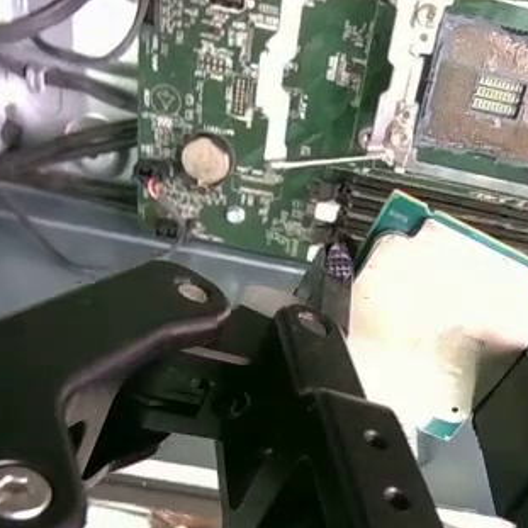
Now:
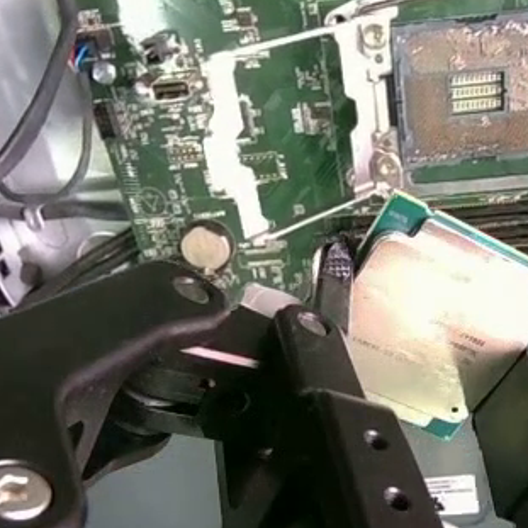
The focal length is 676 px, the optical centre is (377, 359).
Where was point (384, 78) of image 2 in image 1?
[423, 57]
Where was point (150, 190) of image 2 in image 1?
[168, 89]
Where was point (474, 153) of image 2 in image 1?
[479, 149]
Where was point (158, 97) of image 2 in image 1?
[211, 2]
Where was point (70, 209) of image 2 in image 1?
[76, 82]
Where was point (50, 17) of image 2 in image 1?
out of view
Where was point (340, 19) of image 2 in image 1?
out of view
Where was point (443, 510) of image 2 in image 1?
hidden
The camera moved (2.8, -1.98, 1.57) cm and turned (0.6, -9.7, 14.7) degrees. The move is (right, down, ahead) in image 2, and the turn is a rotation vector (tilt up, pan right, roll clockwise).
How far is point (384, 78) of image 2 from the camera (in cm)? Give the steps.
Match in image 1: (423, 57)
Lens distortion: small
Corrected for the turn = (423, 57) rotated by (-0.6, 9.7, -14.7) degrees = (459, 44)
Disparity in x = 459 - 384 = 75 px
Pixels from centre = 459 - 377 = 82 px
Depth = (focal length * move right - pixels from centre * move ahead) / disparity = (676 * 2.8 - 82 * 1.57) / 75 = (1892.8 - 128.74) / 75 = 1764.06 / 75 = 23.5 cm
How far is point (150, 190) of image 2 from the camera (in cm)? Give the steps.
Match in image 1: (168, 89)
Lens distortion: small
Corrected for the turn = (168, 89) rotated by (-0.6, 9.7, -14.7) degrees = (231, 153)
Disparity in x = 231 - 150 = 81 px
Pixels from centre = 231 - 377 = -146 px
Depth = (focal length * move right - pixels from centre * move ahead) / disparity = (676 * 2.8 - (-146) * 1.57) / 81 = (1892.8 - (-229.22)) / 81 = 2122.02 / 81 = 26.2 cm
